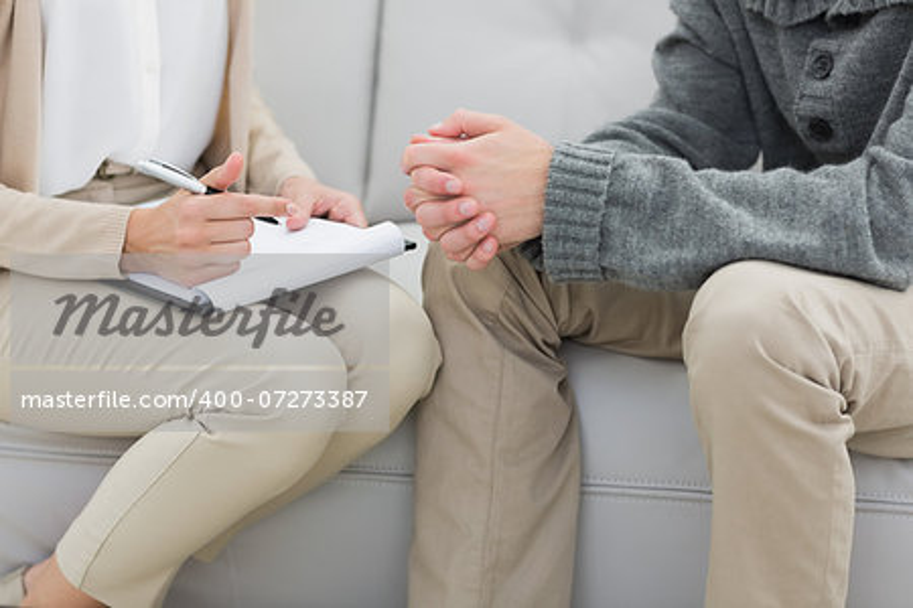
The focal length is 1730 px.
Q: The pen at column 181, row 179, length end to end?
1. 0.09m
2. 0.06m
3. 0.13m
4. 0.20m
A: 3
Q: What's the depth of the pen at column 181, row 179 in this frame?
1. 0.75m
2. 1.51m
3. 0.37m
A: 2
